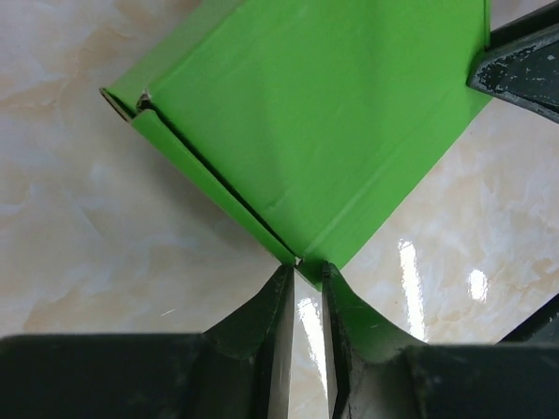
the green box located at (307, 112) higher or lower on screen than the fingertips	higher
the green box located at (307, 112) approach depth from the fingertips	0.019 meters
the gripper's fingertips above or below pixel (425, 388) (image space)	above
